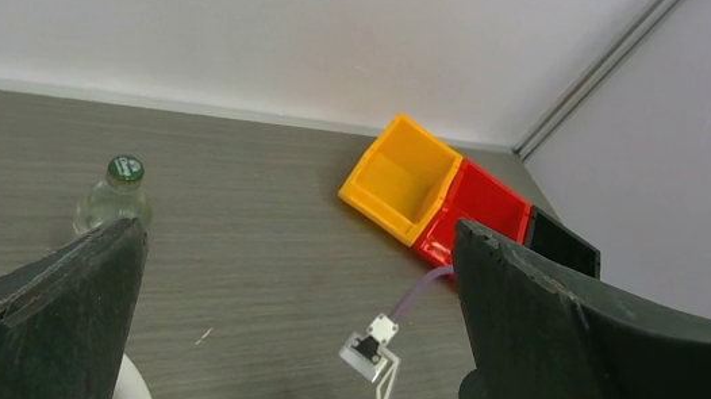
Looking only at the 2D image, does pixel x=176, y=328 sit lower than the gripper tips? yes
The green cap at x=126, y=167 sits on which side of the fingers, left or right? left
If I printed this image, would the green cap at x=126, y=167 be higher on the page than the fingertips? yes
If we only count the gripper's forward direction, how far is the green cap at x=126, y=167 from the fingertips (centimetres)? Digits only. 18.4
